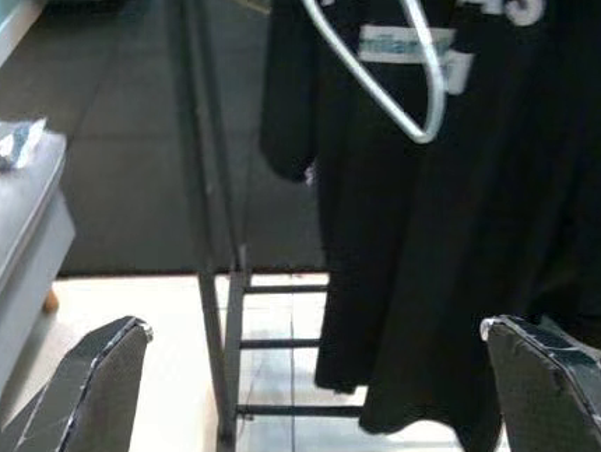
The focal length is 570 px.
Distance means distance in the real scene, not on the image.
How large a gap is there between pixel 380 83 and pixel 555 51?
0.122 metres

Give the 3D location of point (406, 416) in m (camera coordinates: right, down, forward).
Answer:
(0.121, 0.220, 0.646)

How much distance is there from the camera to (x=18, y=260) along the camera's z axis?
0.744 meters

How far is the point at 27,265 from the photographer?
2.543ft

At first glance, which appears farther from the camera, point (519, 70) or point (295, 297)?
point (295, 297)

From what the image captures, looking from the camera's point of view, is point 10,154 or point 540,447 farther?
point 10,154

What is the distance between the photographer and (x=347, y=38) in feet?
1.450

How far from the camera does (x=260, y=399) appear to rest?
35.90 inches

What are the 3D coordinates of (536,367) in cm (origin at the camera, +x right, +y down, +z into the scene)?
(3.9, 2.4, 9.5)

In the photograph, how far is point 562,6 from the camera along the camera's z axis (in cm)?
34.6

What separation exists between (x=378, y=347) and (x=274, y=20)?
34.8 centimetres

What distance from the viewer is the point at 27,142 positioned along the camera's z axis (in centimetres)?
80.5

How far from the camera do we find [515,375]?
10.4 centimetres

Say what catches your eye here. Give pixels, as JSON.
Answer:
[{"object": "white hanger", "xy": [364, 77]}]

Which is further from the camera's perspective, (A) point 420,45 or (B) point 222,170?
(B) point 222,170

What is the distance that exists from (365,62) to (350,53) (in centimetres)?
1.5

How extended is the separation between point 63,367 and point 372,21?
0.386m

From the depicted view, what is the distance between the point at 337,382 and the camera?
0.712 meters
